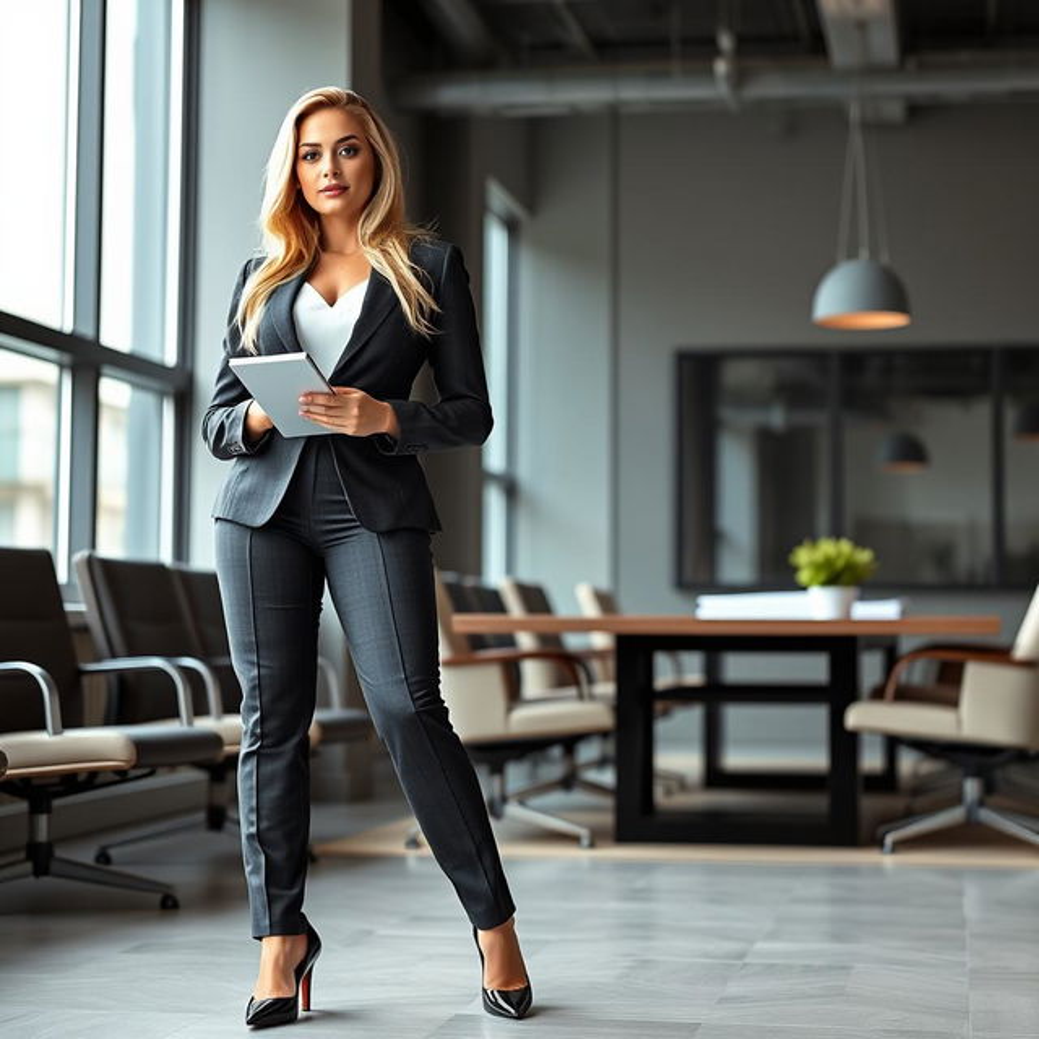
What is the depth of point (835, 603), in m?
5.750
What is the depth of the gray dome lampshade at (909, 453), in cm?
1052.3
